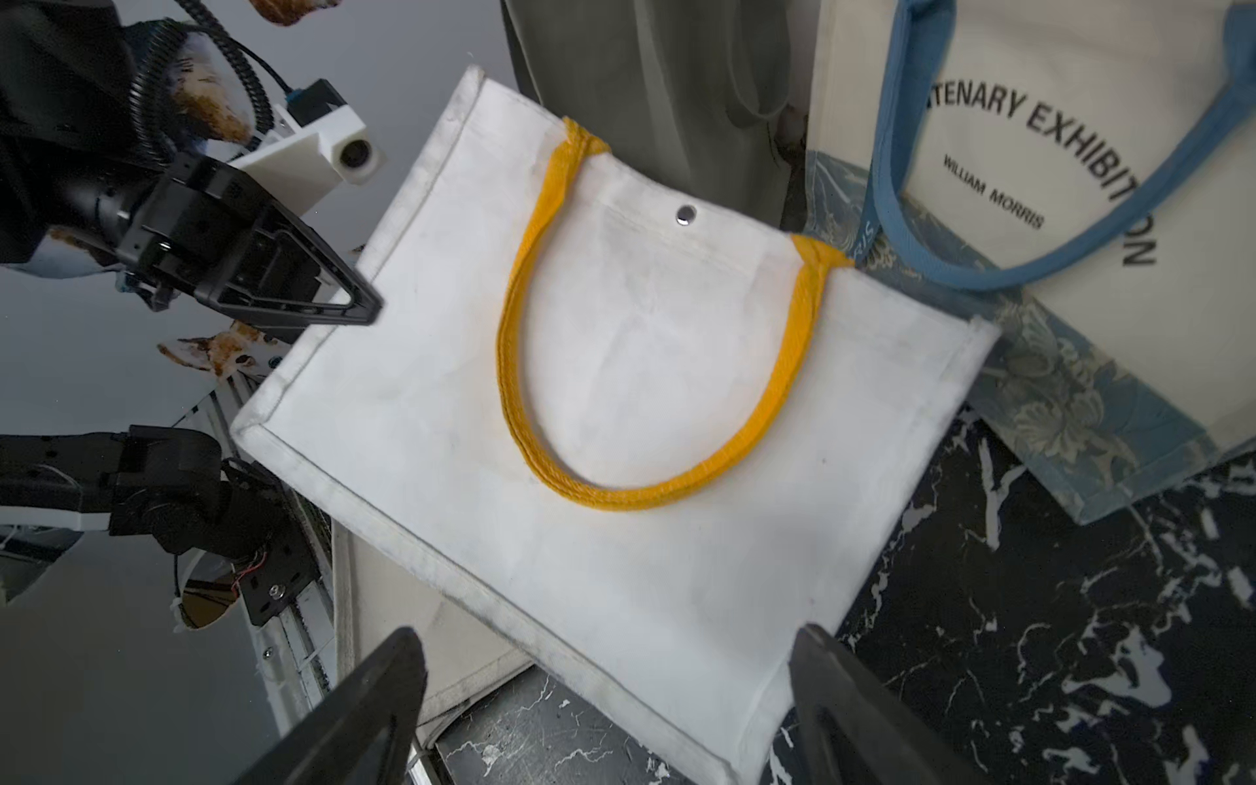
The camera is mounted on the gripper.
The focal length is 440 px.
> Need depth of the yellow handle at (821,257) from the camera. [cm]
I'd say 21.3 cm.
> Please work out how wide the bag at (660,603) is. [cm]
That'd be about 27.4 cm.
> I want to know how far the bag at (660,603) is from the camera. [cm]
Somewhere near 20.5 cm.
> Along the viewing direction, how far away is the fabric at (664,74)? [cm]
It's about 27.4 cm away.
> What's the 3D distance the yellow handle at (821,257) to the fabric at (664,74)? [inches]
Roughly 6.1 in in a straight line.
